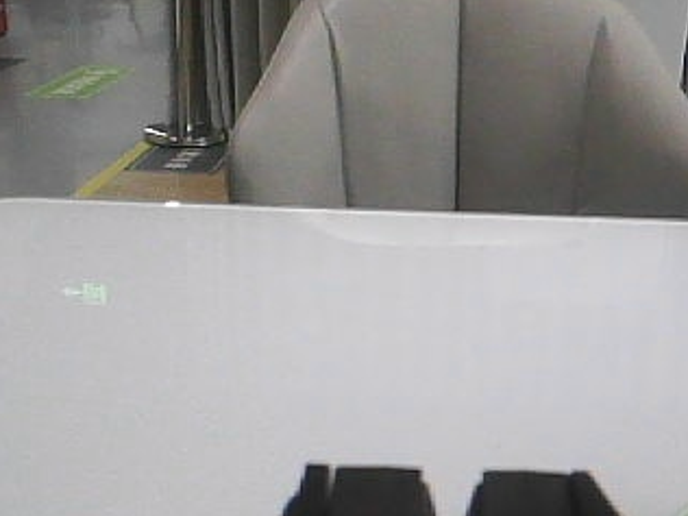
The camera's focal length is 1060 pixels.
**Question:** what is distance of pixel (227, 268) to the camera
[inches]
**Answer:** 29.4 inches.

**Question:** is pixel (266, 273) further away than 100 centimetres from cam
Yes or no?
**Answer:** No.

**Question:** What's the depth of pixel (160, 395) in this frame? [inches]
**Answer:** 22.6 inches.

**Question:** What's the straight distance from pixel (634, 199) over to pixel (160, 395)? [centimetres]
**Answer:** 64.4 centimetres.

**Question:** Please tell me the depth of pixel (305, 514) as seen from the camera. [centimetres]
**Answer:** 10.3 centimetres.

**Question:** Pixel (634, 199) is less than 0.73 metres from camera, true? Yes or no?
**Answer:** No.

